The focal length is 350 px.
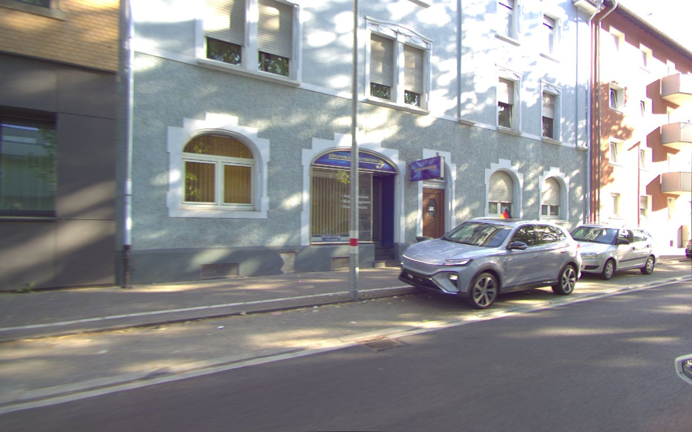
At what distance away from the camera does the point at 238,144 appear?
31.3 ft

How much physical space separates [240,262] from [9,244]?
4239 mm

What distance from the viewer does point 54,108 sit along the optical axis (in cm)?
683

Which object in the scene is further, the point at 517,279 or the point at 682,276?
the point at 682,276

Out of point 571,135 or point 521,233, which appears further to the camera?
point 571,135

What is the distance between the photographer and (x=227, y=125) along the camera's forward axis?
8641mm

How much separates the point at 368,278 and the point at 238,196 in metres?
4.07

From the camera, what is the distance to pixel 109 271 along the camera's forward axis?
7.26 meters

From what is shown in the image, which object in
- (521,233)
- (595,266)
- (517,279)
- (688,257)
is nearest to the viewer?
(517,279)

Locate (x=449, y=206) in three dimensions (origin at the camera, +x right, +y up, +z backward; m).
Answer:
(3.56, 0.42, -12.52)

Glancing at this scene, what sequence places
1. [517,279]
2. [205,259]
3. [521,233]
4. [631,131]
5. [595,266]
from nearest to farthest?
[517,279] < [521,233] < [205,259] < [595,266] < [631,131]

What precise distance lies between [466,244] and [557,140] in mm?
12126

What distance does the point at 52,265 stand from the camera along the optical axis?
22.4ft

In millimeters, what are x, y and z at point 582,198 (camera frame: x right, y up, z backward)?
(11278, 936, -17119)

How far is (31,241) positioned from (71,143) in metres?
1.92

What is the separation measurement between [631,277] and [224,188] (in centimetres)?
1144

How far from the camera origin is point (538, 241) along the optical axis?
748 cm

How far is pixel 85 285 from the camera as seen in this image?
23.2 feet

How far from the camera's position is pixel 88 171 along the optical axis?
7.09 metres

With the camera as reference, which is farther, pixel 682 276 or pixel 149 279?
pixel 682 276

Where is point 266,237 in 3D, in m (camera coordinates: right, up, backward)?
(-2.11, -0.46, -9.12)

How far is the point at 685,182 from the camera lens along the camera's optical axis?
20.8 meters

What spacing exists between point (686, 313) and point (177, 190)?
10.1 m
